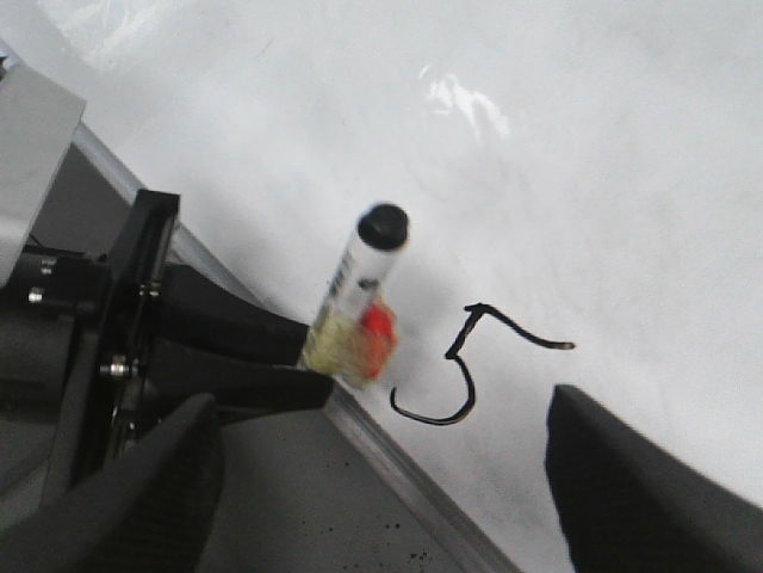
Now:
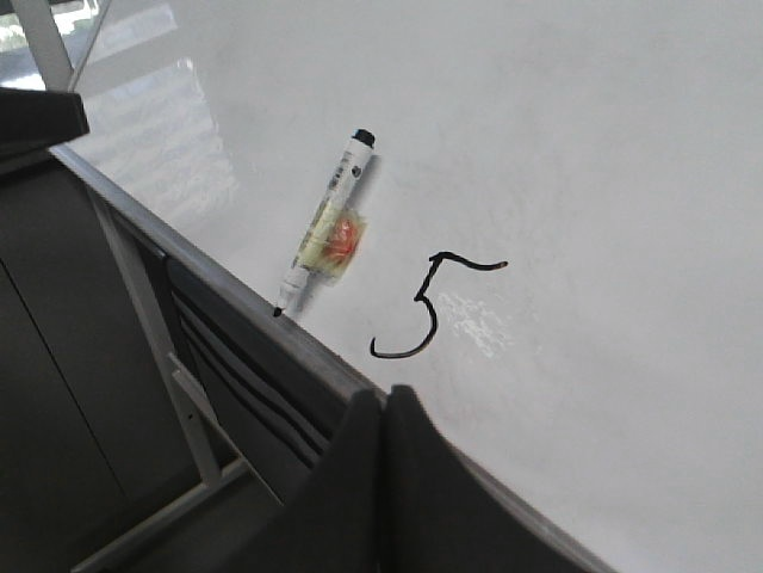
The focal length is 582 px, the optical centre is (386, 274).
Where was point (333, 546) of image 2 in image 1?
on the gripper
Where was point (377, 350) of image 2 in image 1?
[398, 404]
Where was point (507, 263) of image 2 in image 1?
[574, 345]
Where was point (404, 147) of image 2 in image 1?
[429, 134]
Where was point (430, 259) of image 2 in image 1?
[467, 309]
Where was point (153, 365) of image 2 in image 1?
hidden
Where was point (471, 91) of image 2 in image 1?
[531, 66]
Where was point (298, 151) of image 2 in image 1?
[279, 101]
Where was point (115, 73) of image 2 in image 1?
out of view
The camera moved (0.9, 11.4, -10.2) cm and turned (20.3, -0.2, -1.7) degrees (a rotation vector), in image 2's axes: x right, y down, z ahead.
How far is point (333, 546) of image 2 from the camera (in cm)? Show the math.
Same point in image 1: it moves with the camera, so can't triangulate
Depth ≈ 6.5 cm
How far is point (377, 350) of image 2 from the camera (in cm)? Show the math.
Same point in image 1: (398, 404)
Lens distortion: small
Without the rotation = (398, 404) rotated by (-20.3, 0.2, 1.7) degrees = (394, 651)
Disparity in y = 651 - 350 = 301 px
Pixels from centre = 651 - 274 = 377 px
Depth = (focal length × move down - pixels from centre × move ahead) / disparity = (582 × 11.4 - 377 × (-10.2)) / 301 = (6634.8 - (-3845.4)) / 301 = 10480.2 / 301 = 34.8 cm
